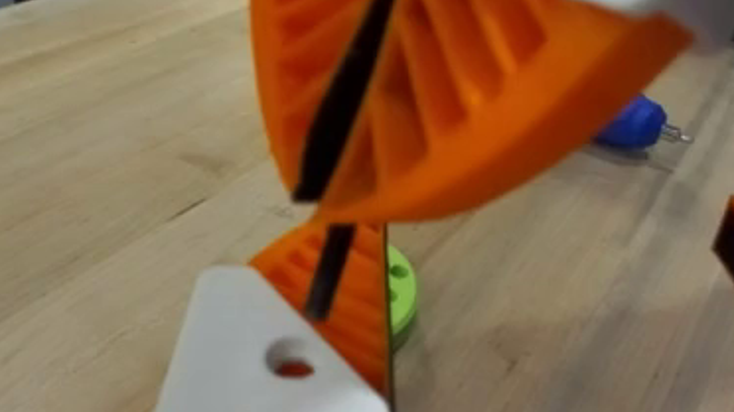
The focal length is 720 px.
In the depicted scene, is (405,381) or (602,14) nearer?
(602,14)

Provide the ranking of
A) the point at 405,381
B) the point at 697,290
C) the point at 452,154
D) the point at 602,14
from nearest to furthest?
the point at 602,14
the point at 452,154
the point at 405,381
the point at 697,290

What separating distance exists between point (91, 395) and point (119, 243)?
0.100m

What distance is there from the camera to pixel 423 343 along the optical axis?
1.212ft

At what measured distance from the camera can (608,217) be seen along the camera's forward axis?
1.537 ft

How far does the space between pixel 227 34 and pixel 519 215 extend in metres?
0.305

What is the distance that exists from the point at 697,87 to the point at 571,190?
0.232m

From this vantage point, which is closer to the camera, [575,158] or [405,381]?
[405,381]

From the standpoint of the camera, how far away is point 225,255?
403mm

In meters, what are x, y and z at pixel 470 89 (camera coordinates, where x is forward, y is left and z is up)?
(0.110, -0.016, 0.018)

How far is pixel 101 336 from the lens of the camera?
35.1 cm

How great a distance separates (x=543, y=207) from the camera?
18.53 inches

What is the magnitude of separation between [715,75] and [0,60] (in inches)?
23.81

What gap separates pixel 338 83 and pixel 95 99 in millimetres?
427

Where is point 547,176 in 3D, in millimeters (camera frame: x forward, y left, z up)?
(500, -126, 21)

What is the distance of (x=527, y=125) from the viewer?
0.338ft

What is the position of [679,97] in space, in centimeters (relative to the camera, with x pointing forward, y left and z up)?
(61.4, -27.0, 9.4)

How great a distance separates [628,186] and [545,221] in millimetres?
83

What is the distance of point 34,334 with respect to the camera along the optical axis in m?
0.348

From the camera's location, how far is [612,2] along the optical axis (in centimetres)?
8.8

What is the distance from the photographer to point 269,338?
10.6 cm

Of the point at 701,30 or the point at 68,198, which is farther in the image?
the point at 68,198

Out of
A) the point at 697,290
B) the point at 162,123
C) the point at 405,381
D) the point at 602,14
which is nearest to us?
the point at 602,14
